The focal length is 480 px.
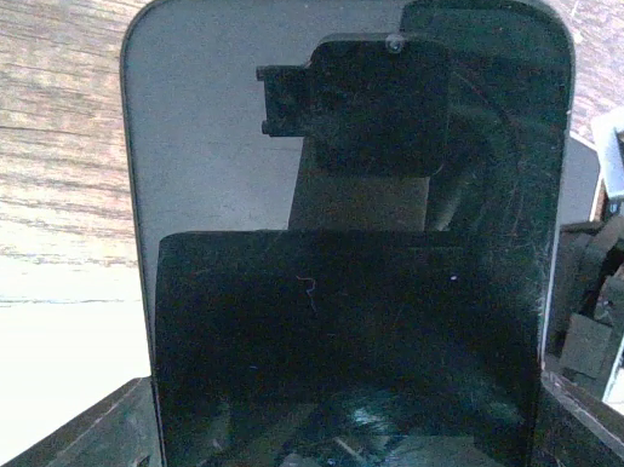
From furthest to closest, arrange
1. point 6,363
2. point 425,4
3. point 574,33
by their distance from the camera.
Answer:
point 574,33 → point 6,363 → point 425,4

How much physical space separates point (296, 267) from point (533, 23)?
0.05 meters

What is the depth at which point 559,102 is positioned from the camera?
0.07 m

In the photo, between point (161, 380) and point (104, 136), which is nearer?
point (161, 380)

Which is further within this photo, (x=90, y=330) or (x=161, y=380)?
(x=90, y=330)

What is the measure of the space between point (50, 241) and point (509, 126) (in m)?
0.17

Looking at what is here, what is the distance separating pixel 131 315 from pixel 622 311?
0.655ft

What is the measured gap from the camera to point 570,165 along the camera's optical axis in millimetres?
321

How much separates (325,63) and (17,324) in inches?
6.67

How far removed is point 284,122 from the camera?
0.246ft

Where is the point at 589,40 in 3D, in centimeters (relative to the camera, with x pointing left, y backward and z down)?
(-20.6, -33.7, -14.4)

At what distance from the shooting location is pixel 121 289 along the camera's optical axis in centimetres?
20.0

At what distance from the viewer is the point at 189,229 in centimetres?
8.0

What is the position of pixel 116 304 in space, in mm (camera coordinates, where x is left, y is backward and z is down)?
(80, -200, 29)

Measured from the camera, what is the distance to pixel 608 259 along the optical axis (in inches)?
8.15

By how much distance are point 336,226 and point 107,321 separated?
0.15 meters

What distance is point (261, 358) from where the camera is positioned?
8.4 cm

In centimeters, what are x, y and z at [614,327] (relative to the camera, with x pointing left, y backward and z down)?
(-12.2, -18.2, 3.8)

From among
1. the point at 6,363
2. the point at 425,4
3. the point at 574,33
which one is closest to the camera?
the point at 425,4

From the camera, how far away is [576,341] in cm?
19.5

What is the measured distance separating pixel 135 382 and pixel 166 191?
3.7 cm

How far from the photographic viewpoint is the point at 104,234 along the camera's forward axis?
195 millimetres

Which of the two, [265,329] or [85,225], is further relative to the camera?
[85,225]
